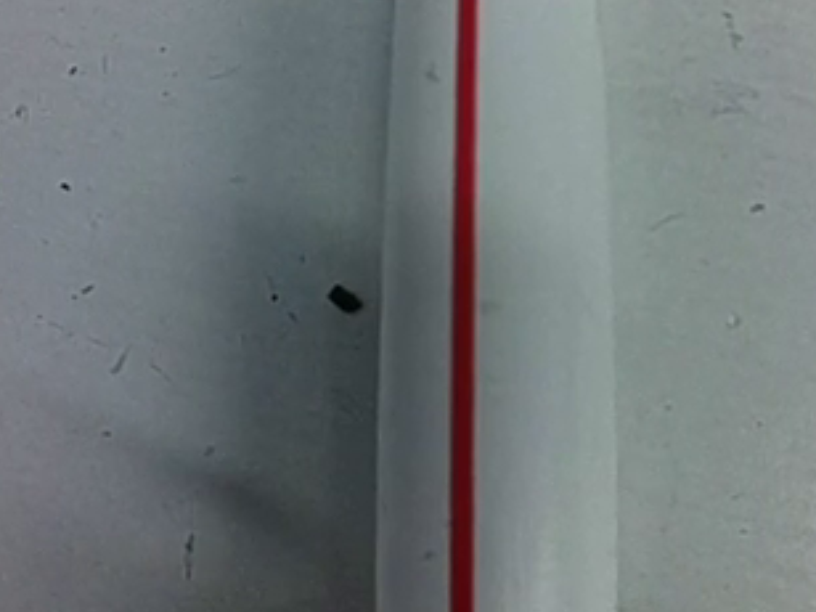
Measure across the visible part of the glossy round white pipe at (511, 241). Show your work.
True span ~ 2.7 cm
Edge pixels: (382, 241), (610, 241)
Span in the image = 610 - 382 = 228 px
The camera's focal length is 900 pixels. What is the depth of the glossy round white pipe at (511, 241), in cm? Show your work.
Distance from the camera = focal length * true span / span in the image = 900 * 2.7 / 228 = 10.7 cm
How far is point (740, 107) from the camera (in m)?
0.111
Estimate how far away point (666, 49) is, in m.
0.116
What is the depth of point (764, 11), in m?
0.114
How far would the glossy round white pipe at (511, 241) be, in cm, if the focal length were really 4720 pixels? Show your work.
Distance from the camera = focal length * true span / span in the image = 4720 * 2.7 / 228 = 55.9 cm
